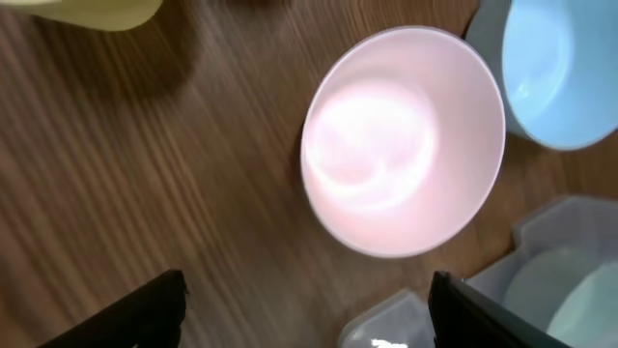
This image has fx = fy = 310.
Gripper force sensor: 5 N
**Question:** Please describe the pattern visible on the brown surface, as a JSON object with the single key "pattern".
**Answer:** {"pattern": "wood grain"}

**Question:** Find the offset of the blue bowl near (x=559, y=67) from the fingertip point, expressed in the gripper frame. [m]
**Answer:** right 0.188 metres / up 0.042 metres / forward 0.175 metres

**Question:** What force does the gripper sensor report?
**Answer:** The gripper force sensor reports 5 N.

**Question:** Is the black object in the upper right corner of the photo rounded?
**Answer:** The rounded object in the upper right corner is blue, not black.

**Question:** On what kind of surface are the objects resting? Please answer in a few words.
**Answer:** A brown, wood-like surface

